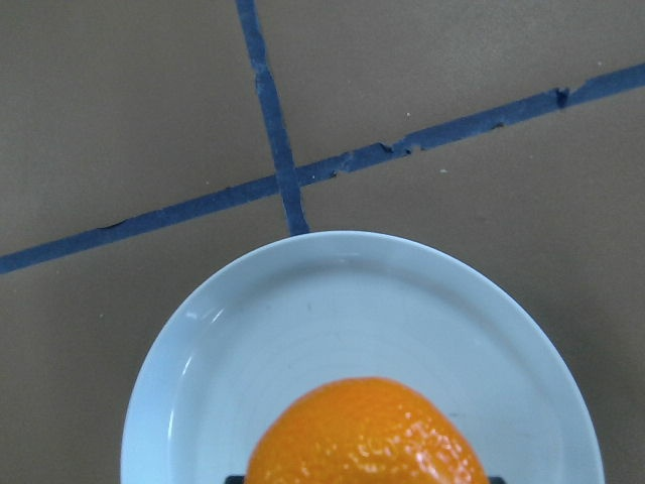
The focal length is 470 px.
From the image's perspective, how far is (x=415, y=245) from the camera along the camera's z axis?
187 millimetres

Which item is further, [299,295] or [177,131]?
[177,131]

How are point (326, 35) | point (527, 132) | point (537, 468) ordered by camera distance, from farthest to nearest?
point (326, 35) > point (527, 132) > point (537, 468)

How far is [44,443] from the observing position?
23.2 centimetres

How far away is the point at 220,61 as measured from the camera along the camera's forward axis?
0.243 m

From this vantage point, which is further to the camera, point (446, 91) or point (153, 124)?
point (153, 124)

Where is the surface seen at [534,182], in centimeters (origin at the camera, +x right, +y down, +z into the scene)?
(9.0, -2.5, 19.9)

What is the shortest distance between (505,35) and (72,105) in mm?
229

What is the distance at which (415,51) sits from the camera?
220mm

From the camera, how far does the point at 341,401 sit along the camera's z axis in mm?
173

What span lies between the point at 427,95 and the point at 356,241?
0.079 meters

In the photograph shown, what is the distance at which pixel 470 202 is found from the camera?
0.204 metres

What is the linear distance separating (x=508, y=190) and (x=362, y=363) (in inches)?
3.85

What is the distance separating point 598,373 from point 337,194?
0.130 meters

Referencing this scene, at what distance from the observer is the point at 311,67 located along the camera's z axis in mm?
231

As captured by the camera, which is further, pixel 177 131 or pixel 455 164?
pixel 177 131

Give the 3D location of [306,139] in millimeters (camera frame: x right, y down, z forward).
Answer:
(-8, -49, 226)

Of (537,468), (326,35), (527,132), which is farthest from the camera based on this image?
(326,35)

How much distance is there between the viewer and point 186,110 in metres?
0.243

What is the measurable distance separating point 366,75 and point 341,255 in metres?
0.090

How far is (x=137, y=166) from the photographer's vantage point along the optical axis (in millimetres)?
244

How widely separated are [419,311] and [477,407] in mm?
44

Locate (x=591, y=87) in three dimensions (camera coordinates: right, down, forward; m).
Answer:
(0.115, -0.066, 0.201)
